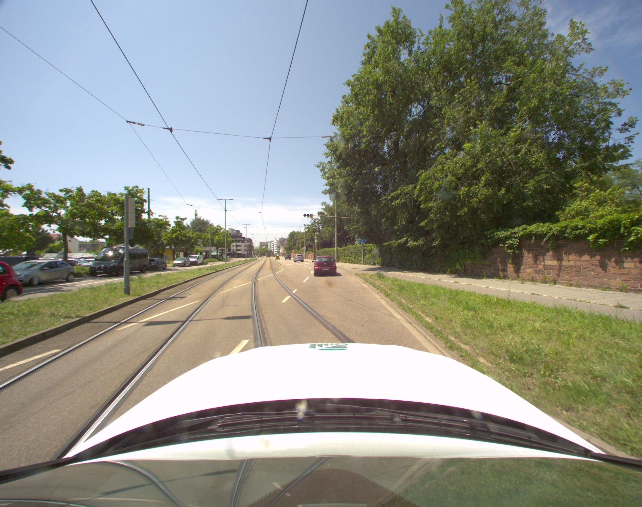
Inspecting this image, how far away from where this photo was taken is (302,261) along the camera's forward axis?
50073 millimetres

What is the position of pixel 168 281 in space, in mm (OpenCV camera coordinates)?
(-8737, 1606, 13385)

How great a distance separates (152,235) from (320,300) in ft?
97.5

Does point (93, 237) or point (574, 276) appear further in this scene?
point (93, 237)

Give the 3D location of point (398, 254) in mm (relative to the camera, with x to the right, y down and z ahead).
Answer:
(6192, 166, 20422)

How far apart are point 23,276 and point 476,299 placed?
49.9 feet

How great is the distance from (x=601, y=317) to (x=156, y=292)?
1353cm

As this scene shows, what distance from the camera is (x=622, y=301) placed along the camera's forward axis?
21.4 feet

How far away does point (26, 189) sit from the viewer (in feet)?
55.1

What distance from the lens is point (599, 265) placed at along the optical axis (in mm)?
8366

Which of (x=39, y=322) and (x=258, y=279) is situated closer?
(x=39, y=322)

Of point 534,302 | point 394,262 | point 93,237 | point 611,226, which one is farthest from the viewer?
point 93,237

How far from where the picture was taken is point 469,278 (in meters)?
12.6

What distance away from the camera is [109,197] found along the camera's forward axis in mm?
25076

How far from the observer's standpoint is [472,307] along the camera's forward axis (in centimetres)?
587

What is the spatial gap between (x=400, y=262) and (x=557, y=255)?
36.5 ft

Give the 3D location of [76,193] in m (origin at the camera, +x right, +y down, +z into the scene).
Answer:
(-20.68, -4.79, 19.97)

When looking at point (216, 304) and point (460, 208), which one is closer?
point (216, 304)

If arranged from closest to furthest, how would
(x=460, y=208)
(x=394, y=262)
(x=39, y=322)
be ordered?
(x=39, y=322), (x=460, y=208), (x=394, y=262)

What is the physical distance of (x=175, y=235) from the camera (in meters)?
44.0

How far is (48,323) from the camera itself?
5174mm

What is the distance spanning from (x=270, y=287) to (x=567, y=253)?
40.9 ft

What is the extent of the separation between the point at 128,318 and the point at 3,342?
2232mm
